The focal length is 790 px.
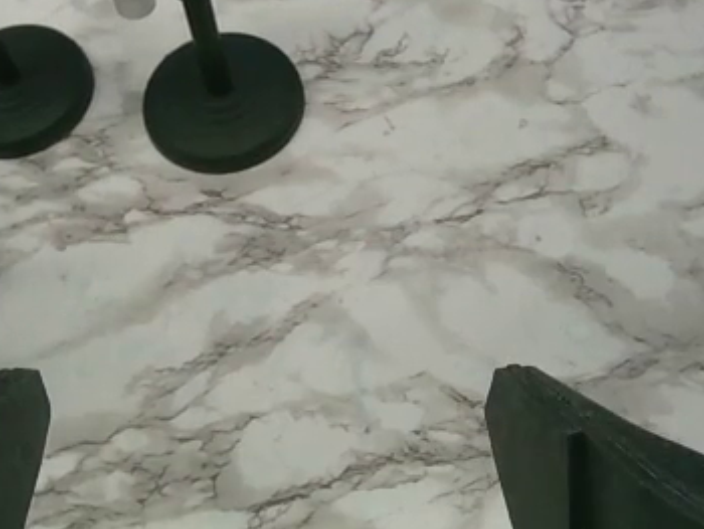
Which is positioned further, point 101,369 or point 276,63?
point 276,63

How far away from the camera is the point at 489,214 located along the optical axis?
0.50 meters

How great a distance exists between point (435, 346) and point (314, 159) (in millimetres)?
149

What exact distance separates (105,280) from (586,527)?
1.391 feet

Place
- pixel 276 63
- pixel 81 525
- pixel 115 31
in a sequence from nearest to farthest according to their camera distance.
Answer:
pixel 81 525 → pixel 276 63 → pixel 115 31

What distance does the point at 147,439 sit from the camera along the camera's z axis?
44.0 cm

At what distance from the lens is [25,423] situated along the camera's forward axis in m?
0.13

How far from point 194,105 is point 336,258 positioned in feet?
0.47

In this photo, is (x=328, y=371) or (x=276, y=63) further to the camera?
(x=276, y=63)

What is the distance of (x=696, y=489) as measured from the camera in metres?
0.09

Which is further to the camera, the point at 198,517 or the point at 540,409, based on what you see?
the point at 198,517

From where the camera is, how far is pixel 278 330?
0.47m

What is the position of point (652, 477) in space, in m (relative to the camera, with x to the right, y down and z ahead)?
(0.034, 0.024, 0.090)

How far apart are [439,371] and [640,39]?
0.28 meters

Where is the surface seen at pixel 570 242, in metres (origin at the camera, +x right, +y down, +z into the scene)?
(0.131, -0.013, 0.488)

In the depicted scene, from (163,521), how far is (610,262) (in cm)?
29.8

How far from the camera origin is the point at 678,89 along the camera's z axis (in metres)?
0.54

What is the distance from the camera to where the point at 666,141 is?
518 mm

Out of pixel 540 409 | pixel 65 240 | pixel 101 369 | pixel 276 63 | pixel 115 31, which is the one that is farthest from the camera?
pixel 115 31

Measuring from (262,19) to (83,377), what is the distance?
28.8 centimetres

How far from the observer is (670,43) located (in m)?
0.55

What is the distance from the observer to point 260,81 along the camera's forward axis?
52.7 cm

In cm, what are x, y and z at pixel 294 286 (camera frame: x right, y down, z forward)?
(-3.5, 1.4, 47.9)
